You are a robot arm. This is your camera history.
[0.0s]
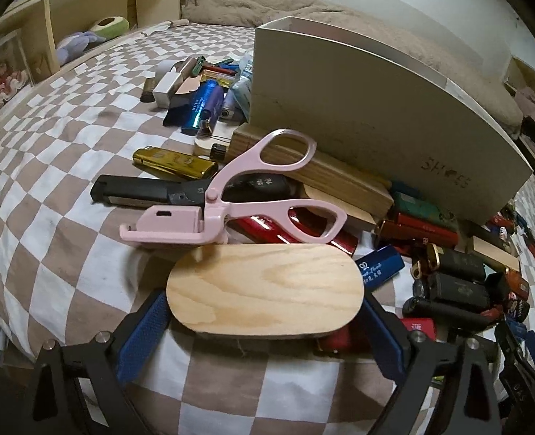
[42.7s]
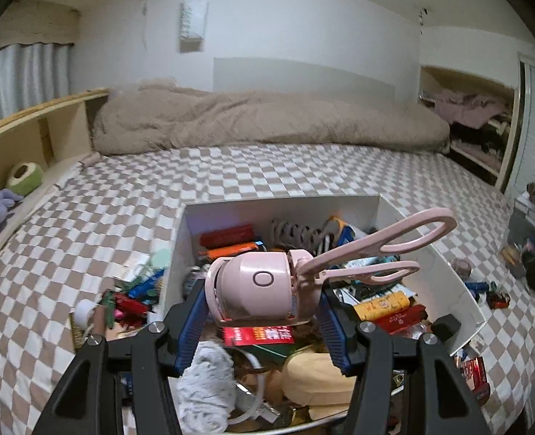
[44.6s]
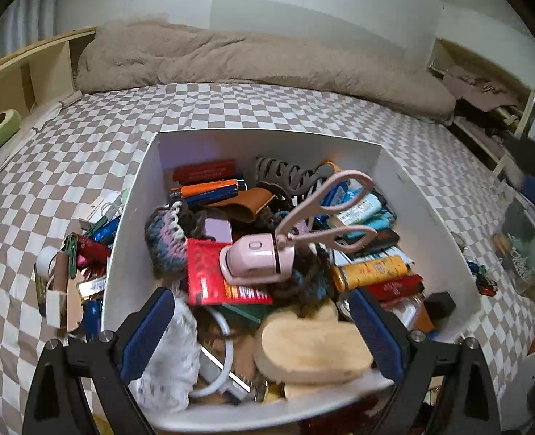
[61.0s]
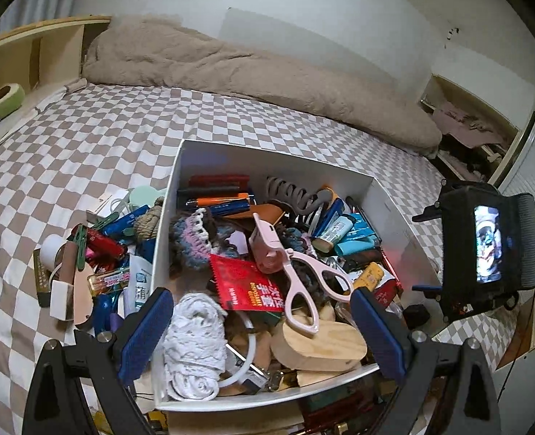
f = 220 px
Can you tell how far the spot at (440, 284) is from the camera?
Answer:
8 inches.
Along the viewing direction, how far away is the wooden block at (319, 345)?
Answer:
6 inches.
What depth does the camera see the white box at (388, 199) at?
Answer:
12 inches.
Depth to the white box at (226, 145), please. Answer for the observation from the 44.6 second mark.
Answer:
10 inches.
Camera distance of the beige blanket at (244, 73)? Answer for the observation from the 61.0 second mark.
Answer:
30 inches.
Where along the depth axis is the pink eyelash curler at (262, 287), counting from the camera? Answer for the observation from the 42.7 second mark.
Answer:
4 inches.
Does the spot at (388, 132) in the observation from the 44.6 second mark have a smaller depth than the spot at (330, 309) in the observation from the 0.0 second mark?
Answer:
No.
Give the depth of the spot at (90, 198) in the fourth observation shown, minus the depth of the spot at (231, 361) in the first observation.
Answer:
7 inches.
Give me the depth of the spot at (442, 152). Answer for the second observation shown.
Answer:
40 inches.
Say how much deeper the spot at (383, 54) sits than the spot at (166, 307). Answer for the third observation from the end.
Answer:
33 inches.
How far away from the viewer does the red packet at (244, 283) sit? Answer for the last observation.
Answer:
7 inches.
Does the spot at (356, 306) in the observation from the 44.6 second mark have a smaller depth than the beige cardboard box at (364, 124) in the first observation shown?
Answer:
Yes.
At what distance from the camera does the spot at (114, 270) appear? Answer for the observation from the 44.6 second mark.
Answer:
4 inches.
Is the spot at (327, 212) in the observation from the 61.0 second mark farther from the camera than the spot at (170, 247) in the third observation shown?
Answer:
Yes.
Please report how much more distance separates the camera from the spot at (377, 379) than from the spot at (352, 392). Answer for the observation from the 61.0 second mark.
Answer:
1 inch.
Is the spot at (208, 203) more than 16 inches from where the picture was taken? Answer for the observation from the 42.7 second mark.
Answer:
No.
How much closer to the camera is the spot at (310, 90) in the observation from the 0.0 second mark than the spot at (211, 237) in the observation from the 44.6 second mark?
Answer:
3 inches.
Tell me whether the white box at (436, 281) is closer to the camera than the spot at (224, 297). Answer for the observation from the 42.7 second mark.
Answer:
No.
